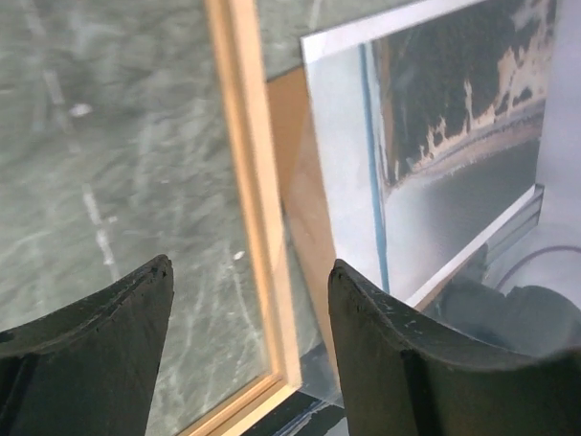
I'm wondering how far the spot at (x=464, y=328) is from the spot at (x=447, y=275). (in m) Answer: Around 0.06m, point to point.
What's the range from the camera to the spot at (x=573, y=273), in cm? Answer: Roughly 69cm from the viewpoint.
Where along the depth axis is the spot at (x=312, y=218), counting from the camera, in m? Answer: I'd estimate 0.32m.
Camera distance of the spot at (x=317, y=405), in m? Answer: It's about 0.42m away.
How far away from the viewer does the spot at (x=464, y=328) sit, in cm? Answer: The spot at (x=464, y=328) sits about 48cm away.
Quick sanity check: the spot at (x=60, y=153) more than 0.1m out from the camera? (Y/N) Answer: Y
